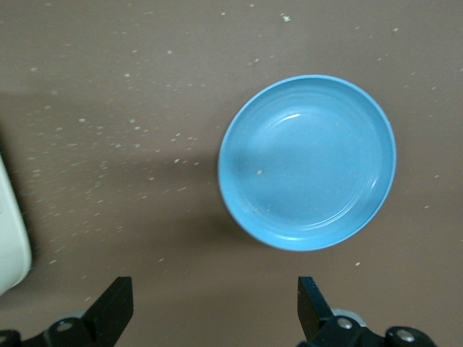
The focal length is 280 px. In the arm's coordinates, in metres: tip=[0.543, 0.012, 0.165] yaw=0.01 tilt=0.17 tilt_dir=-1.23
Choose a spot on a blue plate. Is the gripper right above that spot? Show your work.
Blue plate: pixel (307, 155)
Spot straight below the gripper: (216, 192)
Error right in the picture ≈ 0.106 m
Error up in the picture ≈ 0.043 m
Picture right, in the arm's axes = (cos(yaw), sin(yaw)) = (cos(0.01), sin(0.01)) = (1.000, 0.010)
Picture up, in the arm's axes = (-sin(yaw), cos(yaw)) = (-0.010, 1.000)
Move = error right × picture right + error up × picture up = 0.106 × (1.000, 0.010) + 0.043 × (-0.010, 1.000) = (0.106, 0.044) m
New position = tip + move = (0.543, 0.012) + (0.106, 0.044) = (0.649, 0.056) m
Distance to move = √(0.106² + 0.044²) = 0.115 m
Lined up (within 0.02 m)? 0.115 ≥ 0.02, so no
